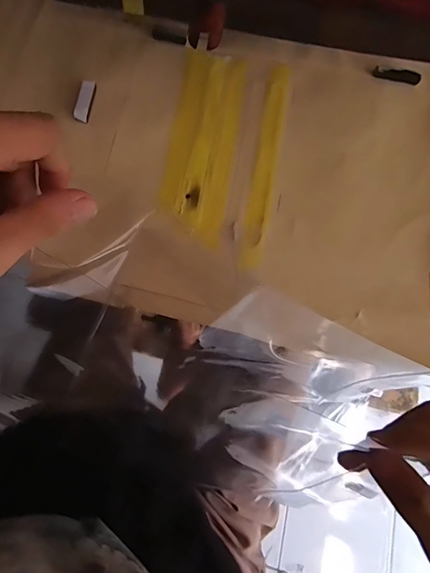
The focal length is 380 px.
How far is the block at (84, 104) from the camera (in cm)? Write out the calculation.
Opposite edges: (89, 80), (79, 122)
Real span ≈ 4.0 cm
Span in the image = √((89 - 79)² + (122 - 80)²) = 43 px
Distance from the camera = focal length · real span / span in the image = 380 · 4.0 / 43 = 35.3 cm
